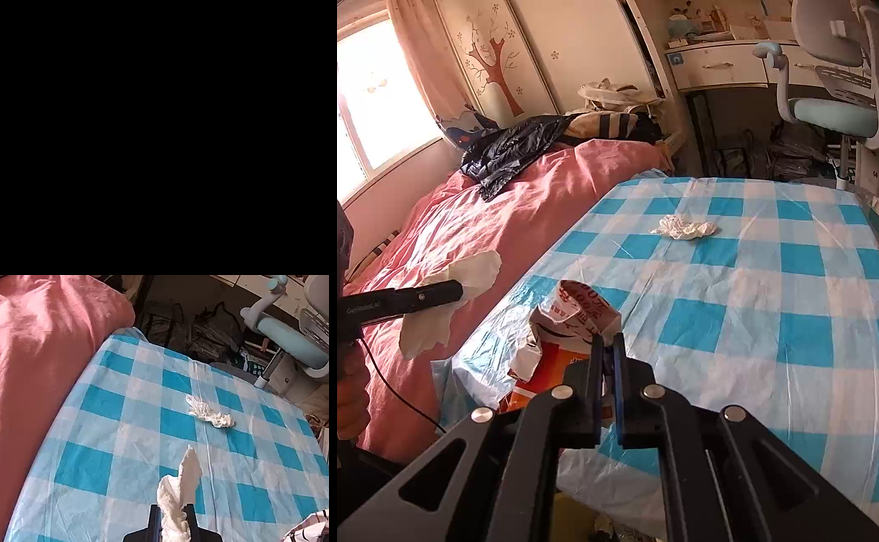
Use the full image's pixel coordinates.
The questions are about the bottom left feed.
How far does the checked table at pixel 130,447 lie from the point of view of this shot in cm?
27.5 cm
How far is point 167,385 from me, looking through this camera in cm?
40.1 cm
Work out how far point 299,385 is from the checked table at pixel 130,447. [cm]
102.1 cm
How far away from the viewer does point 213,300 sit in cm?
149.2 cm
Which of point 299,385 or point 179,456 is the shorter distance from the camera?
point 179,456
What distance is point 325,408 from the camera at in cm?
93.2 cm
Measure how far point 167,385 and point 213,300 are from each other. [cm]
132.6 cm
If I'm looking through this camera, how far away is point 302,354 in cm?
69.4 cm
